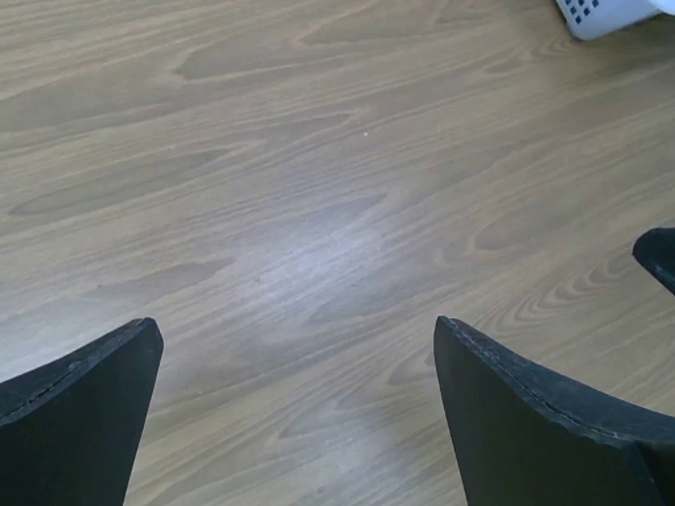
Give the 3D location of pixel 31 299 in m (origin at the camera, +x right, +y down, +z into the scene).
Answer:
(-0.203, 0.030, 0.330)

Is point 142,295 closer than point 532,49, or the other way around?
point 142,295

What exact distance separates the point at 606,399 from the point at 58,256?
34.6 centimetres

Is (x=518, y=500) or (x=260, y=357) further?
(x=260, y=357)

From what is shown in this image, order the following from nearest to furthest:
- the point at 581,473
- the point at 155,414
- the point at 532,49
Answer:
the point at 581,473 → the point at 155,414 → the point at 532,49

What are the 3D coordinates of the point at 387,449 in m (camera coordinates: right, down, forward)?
(0.037, 0.146, 0.379)

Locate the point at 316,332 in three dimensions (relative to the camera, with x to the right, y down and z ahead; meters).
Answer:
(-0.016, 0.059, 0.382)

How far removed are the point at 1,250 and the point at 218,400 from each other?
0.176 m

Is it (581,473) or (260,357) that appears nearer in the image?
(581,473)

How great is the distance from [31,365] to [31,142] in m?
0.153

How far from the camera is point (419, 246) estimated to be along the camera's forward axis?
0.423 m

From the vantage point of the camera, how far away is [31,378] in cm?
9.5

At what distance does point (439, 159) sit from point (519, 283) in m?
0.126

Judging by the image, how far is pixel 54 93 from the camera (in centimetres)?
36.3

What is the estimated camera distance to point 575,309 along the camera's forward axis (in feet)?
1.496

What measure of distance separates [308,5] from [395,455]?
1.214ft

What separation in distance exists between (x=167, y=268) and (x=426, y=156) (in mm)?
232

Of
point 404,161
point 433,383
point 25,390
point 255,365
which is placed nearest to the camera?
point 25,390

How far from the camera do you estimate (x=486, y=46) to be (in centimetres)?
48.9

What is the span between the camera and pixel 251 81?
0.411 m

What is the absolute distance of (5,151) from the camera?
0.345 metres

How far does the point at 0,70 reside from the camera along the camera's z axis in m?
0.355

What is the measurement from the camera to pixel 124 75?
0.381 m
